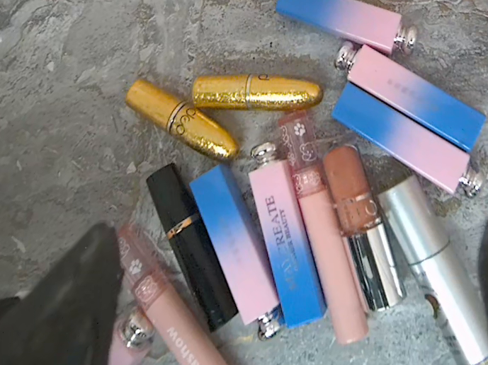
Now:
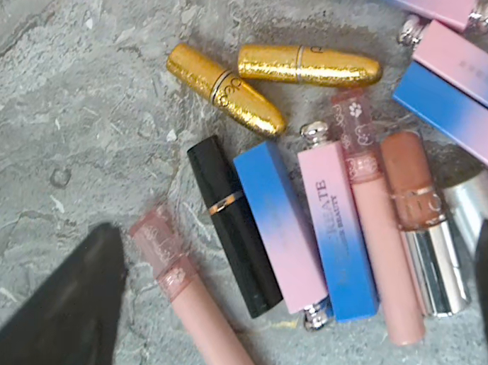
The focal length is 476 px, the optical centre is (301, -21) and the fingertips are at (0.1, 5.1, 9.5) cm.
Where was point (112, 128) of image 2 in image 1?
[73, 165]
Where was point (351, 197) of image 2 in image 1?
[298, 209]
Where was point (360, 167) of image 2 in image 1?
[305, 182]
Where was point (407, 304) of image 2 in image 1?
[350, 304]
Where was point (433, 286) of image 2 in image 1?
[372, 285]
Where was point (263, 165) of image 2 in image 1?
[218, 188]
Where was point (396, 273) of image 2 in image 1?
[339, 276]
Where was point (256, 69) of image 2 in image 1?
[210, 99]
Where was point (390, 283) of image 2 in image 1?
[335, 286]
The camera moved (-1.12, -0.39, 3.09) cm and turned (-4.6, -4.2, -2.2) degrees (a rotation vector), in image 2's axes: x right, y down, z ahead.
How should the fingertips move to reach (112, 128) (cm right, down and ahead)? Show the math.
Same point in image 1: (73, 165)
Lens distortion: small, but non-square pixels can throw off triangulation
Depth by eye ≈ 28.5 cm
Right of the camera ≈ -11.3 cm
Down from the camera ≈ 8.3 cm
Offset = (right, down, depth) - fingertips = (-11.3, 8.3, 28.5) - (0.1, 5.1, 9.5) = (-11.4, 3.2, 19.0) cm
Would closing now pinch that exact spot? no
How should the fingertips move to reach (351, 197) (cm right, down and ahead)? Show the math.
Same point in image 1: (298, 209)
Lens distortion: small
With the camera's turn undone = (298, 209) rotated by (4.6, 4.2, 2.2) degrees = (325, 164)
Disparity in y = 164 - 197 = -33 px
Pixels from centre = 164 - (-21) = 185 px
Depth = (focal length * move down - pixels from centre * move ahead) / disparity = (476 * (-0.39) - 185 * 3.09) / (-33) = (-185.64 - 571.65) / (-33) = -757.29 / (-33) = 22.9 cm
Right of the camera ≈ 2.4 cm
Down from the camera ≈ 9.8 cm
Offset = (right, down, depth) - fingertips = (2.4, 9.8, 22.9) - (0.1, 5.1, 9.5) = (2.3, 4.7, 13.4) cm
Would closing now pinch that exact spot? no
